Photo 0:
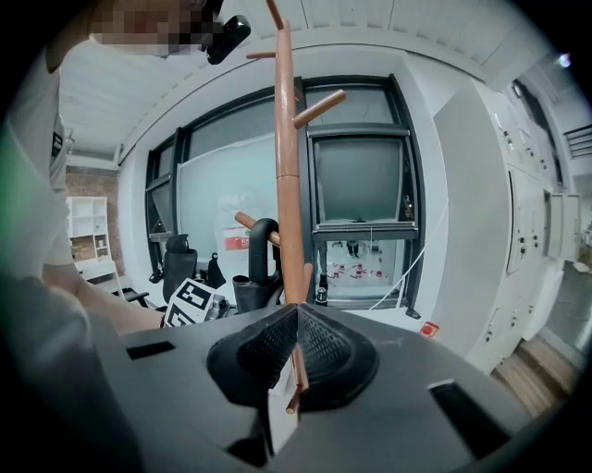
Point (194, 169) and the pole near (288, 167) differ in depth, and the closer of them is the pole near (288, 167).
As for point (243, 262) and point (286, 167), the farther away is point (243, 262).
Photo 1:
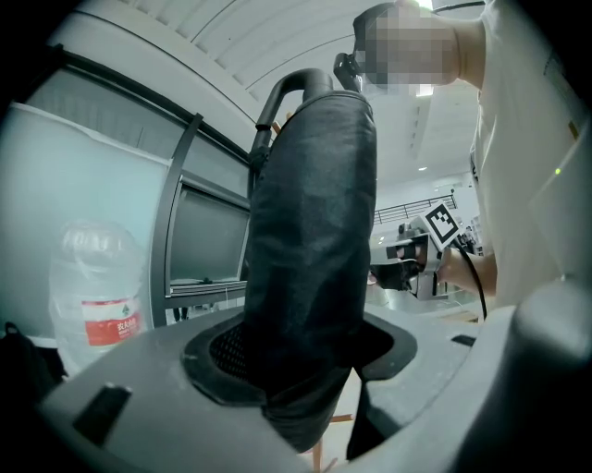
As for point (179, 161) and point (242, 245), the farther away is point (242, 245).
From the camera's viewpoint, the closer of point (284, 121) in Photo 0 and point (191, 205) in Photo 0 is point (284, 121) in Photo 0.
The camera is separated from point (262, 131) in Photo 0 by 45.6 in.
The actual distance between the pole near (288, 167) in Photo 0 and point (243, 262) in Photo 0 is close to 20.9 in.
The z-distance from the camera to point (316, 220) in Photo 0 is 43.1 in.
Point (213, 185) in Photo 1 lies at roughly 40.7 in from the camera.
